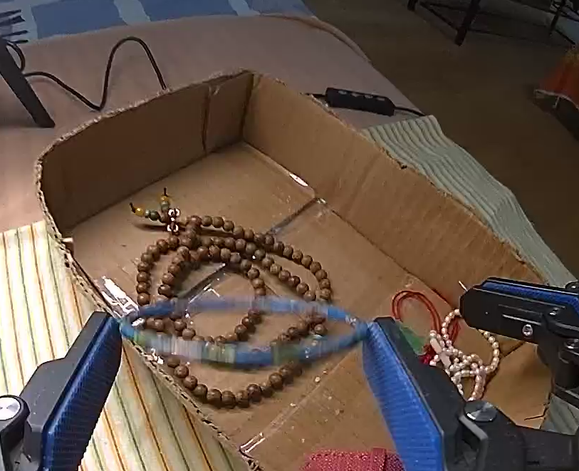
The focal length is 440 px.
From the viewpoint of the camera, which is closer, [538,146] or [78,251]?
[78,251]

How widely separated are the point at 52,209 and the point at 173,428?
13.3 centimetres

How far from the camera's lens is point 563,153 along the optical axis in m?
1.228

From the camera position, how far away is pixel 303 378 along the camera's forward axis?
0.216 m

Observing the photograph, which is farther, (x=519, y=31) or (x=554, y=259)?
(x=519, y=31)

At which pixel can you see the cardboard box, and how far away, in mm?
(387,180), 264 mm

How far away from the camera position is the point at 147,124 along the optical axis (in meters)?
0.243

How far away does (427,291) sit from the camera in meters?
0.269

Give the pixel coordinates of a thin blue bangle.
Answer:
(237, 330)

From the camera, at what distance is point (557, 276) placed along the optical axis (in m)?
0.330

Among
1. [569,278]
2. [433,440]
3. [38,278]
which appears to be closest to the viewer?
[433,440]

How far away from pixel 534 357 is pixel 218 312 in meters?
0.178

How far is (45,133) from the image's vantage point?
0.975 feet

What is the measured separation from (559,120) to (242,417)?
5.380 ft

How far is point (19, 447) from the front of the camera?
0.209 ft

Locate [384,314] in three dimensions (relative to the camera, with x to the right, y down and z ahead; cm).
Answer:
(5.7, 4.7, 25.3)

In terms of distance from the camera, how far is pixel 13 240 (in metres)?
0.226

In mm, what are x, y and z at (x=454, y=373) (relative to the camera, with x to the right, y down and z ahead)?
(95, 78, 229)

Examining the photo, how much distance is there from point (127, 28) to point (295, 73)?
0.628ft
